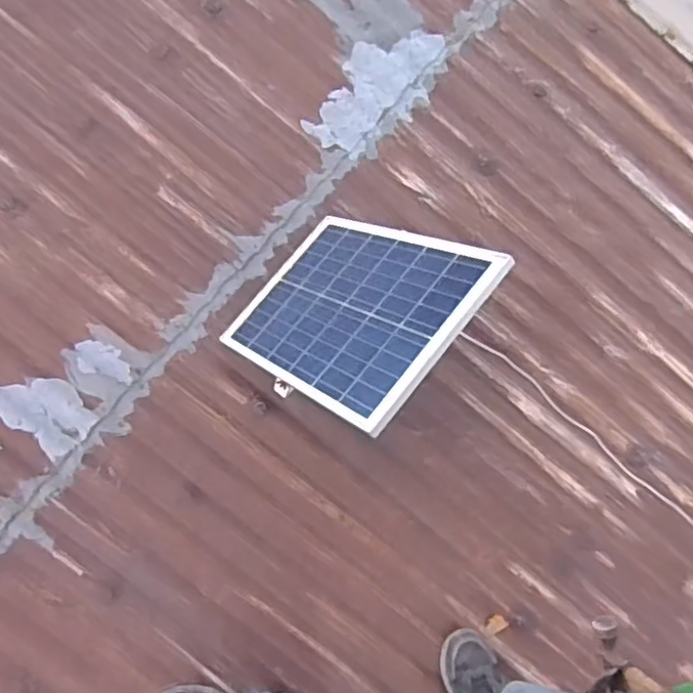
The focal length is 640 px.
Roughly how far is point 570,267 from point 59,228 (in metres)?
1.134

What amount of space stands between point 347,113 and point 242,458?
32.14 inches

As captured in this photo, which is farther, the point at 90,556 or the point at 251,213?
the point at 251,213

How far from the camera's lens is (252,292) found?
4.665 feet

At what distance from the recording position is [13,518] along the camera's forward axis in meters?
1.285

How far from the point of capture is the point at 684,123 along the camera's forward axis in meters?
1.623

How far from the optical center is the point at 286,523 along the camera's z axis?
1.319 m

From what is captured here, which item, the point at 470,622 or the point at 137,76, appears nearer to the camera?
the point at 470,622

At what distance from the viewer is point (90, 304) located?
1388mm

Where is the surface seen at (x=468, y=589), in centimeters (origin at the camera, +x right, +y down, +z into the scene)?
(27.1, 53.8, 132.9)

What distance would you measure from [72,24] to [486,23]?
0.938 meters

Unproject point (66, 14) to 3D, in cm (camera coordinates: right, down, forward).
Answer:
(-59.1, -69.7, 152.1)

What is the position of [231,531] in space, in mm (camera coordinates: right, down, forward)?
(-229, 392, 1311)

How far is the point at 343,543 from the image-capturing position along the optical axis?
1316 millimetres

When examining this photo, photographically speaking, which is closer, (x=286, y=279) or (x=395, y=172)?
(x=286, y=279)

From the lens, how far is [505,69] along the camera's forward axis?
1.600m

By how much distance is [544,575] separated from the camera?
1.340 meters

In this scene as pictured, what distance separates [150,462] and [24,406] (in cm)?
26.8

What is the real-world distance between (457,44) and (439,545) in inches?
46.52

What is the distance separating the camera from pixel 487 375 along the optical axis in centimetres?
140.2

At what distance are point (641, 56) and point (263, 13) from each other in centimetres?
93.9
